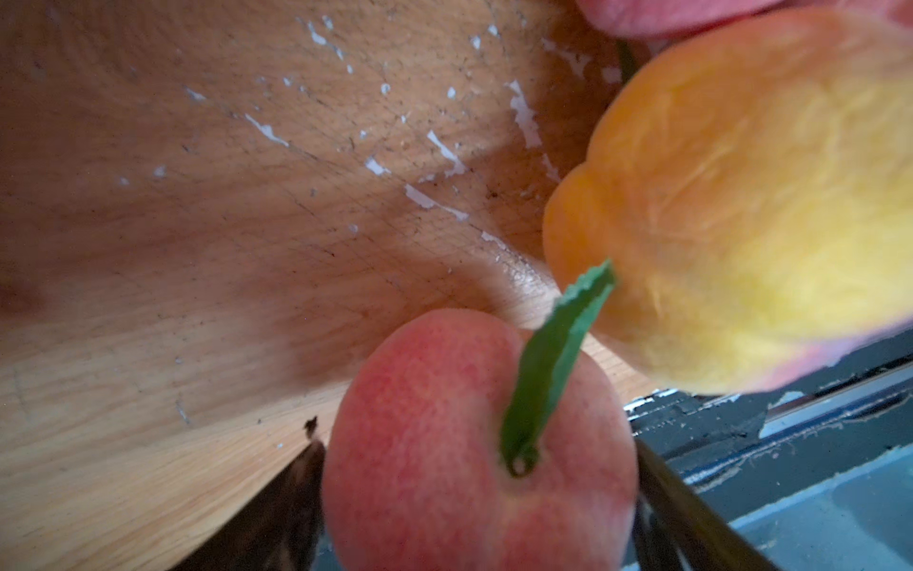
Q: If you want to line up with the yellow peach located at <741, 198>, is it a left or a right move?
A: To bring the tool in line with the yellow peach located at <741, 198>, nudge it right.
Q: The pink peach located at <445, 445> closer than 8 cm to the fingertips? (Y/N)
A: Y
